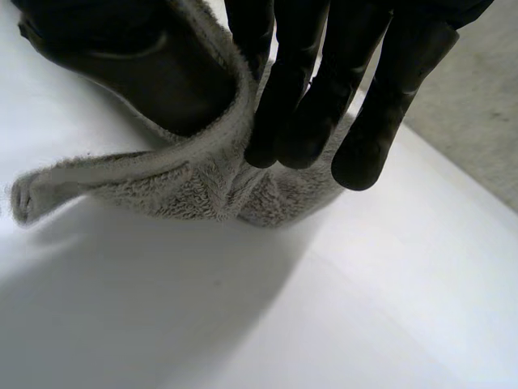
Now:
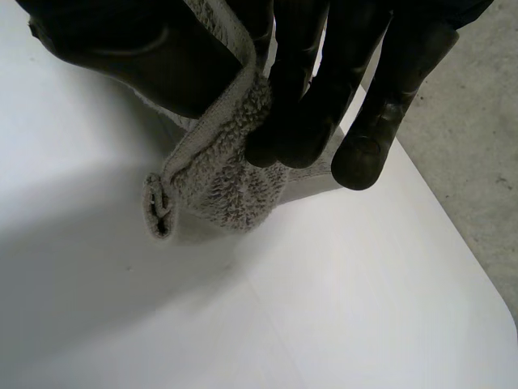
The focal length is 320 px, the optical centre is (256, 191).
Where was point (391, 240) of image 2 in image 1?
[426, 197]
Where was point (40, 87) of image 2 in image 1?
[57, 119]
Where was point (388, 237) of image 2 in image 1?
[423, 195]
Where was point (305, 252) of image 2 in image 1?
[366, 225]
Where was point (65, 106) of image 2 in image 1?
[89, 133]
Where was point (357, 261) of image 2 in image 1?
[411, 223]
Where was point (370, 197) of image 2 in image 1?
[390, 162]
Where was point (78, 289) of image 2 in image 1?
[181, 320]
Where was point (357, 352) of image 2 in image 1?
[455, 311]
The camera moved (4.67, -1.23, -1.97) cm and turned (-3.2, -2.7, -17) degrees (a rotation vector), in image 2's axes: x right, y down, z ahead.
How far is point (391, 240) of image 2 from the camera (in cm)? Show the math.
Same point in image 1: (426, 197)
Lens distortion: small
Without the rotation = (426, 197) rotated by (3.2, 2.7, 17) degrees = (438, 232)
Shift in x = 438 - 391 = 47 px
Pixels from centre = 438 - 256 = 182 px
Depth = (focal length * move right - pixels from centre * move ahead) / shift = (320 * 4.67 - 182 * (-1.97)) / 47 = (1494.4 - (-358.54)) / 47 = 1852.94 / 47 = 39.4 cm
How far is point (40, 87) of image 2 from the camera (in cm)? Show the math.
Same point in image 1: (57, 119)
Lens distortion: small
Without the rotation = (57, 119) rotated by (3.2, 2.7, 17) degrees = (105, 50)
Shift in x = 105 - 40 = 65 px
Pixels from centre = 105 - 256 = -151 px
Depth = (focal length * move right - pixels from centre * move ahead) / shift = (320 * 4.67 - (-151) * (-1.97)) / 65 = (1494.4 - 297.47) / 65 = 1196.93 / 65 = 18.4 cm
